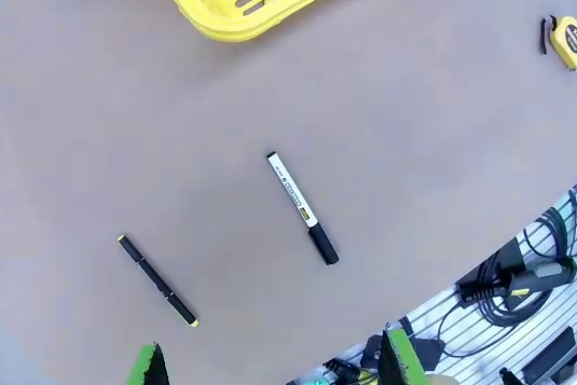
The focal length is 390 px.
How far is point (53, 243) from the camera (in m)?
0.421
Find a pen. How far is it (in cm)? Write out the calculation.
Pixel: (317, 235)
Edge pixels: (272, 153), (333, 263)
Span in pixels = sqrt((333 - 272)^2 + (263 - 153)^2) = 126 px
Physical span ≈ 13.7 cm
Distance from the camera = focal length * physical span / span in pixels = 390 * 13.7 / 126 = 42.4 cm
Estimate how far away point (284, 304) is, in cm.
44.8
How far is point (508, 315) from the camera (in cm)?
61.6
